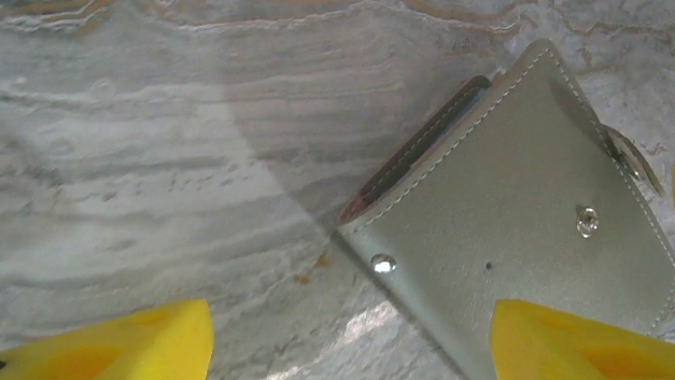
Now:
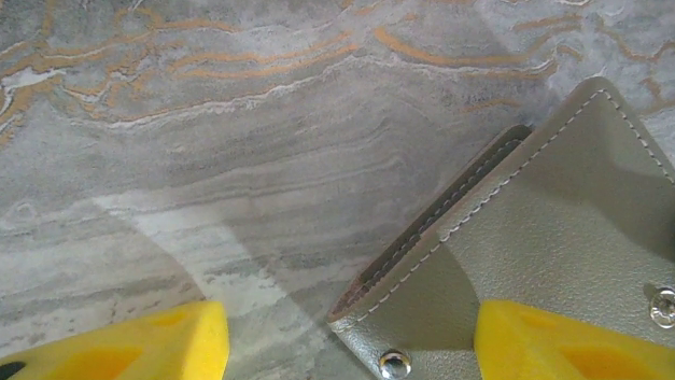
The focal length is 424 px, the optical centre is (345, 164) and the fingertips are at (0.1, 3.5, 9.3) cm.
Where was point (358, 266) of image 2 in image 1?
[367, 167]
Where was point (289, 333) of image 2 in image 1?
[312, 213]
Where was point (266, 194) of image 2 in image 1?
[299, 99]
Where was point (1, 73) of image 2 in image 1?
out of view
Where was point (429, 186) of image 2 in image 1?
[423, 109]
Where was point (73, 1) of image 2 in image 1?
out of view
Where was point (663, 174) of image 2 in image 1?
[588, 119]
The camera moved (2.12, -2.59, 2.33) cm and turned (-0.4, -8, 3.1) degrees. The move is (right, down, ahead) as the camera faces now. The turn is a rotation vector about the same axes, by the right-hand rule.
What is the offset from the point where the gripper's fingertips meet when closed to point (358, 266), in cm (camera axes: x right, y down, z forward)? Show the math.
In image 1: (367, 167)
Lens distortion: small
Corrected for the turn = (367, 167) rotated by (0.4, 8, -3.1) degrees = (427, 161)
Parallax in y = 161 - 266 = -105 px
Pixels from centre = 161 - 164 = -3 px
Depth = (focal length * move down - pixels from centre * move ahead) / parallax = (424 * (-2.59) - (-3) * 2.33) / (-105) = (-1098.16 - (-6.99)) / (-105) = -1091.17 / (-105) = 10.4 cm
Right of the camera = (x - centre x) * depth / focal length = (358 - 345) * 10.4 / 424 = 0.3 cm
Down from the camera = (y - centre y) * depth / focal length = (266 - 164) * 10.4 / 424 = 2.5 cm
From the fingertips = (right, down, depth) - fingertips = (0.3, 2.5, 10.4) - (0.1, 3.5, 9.3) = (0.2, -1.0, 1.1) cm
Between the fingers? maybe
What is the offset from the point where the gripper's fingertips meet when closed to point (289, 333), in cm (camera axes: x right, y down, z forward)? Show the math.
In image 1: (312, 213)
Lens distortion: small
Corrected for the turn = (312, 213) rotated by (0.4, 8, -3.1) degrees = (374, 210)
Parallax in y = 210 - 333 = -123 px
Pixels from centre = 210 - 164 = 46 px
Depth = (focal length * move down - pixels from centre * move ahead) / parallax = (424 * (-2.59) - 46 * 2.33) / (-123) = (-1098.16 - 107.18) / (-123) = -1205.34 / (-123) = 9.8 cm
Right of the camera = (x - centre x) * depth / focal length = (289 - 345) * 9.8 / 424 = -1.3 cm
Down from the camera = (y - centre y) * depth / focal length = (333 - 164) * 9.8 / 424 = 3.9 cm
From the fingertips = (right, down, depth) - fingertips = (-1.3, 3.9, 9.8) - (0.1, 3.5, 9.3) = (-1.4, 0.4, 0.5) cm
Between the fingers? yes
